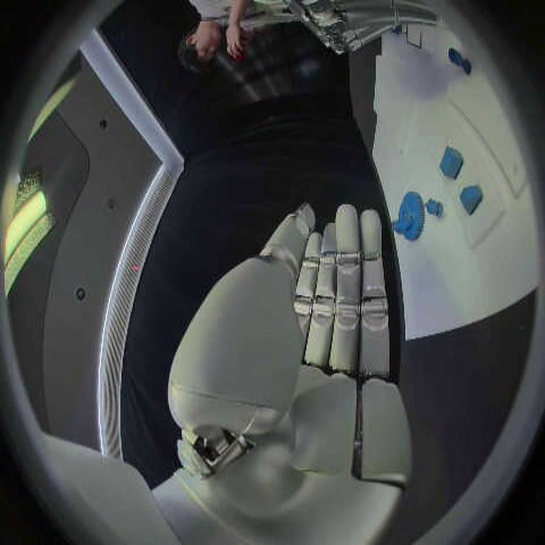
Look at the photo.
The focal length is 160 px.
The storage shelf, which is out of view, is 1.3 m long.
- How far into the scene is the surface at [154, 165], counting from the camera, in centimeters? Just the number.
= 140.2
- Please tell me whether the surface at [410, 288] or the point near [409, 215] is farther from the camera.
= surface at [410, 288]
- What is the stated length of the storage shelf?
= 1.3 m
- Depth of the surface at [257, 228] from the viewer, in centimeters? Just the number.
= 84.5
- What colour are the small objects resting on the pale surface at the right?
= They are blue.
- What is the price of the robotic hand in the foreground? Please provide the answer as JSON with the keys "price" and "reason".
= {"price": null, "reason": "The price cannot be determined from the photo."}
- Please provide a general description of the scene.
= A jointed robotic hand extends across the foreground above a dark surface. A pale surface holding several small objects is on the right, and a bright strip of light runs along a dark panel on the left. A person is partly visible at the top, near a metallic mechanical structure.
